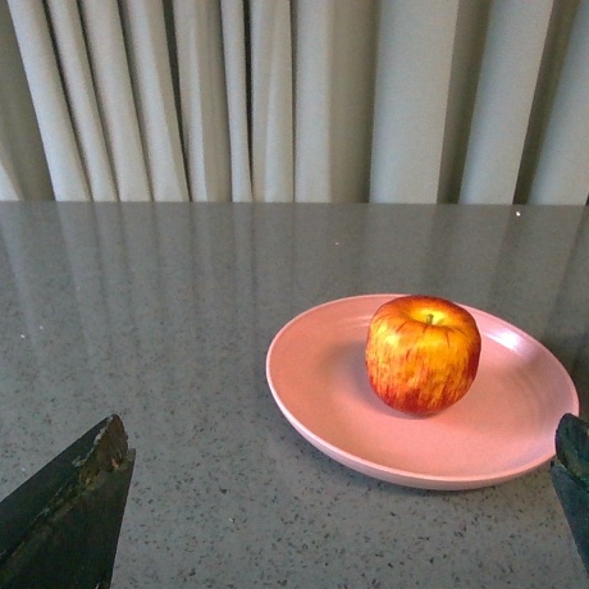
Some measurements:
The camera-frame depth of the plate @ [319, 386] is 35 centimeters.
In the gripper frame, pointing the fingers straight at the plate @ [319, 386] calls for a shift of 1 centimeter right and 15 centimeters down.
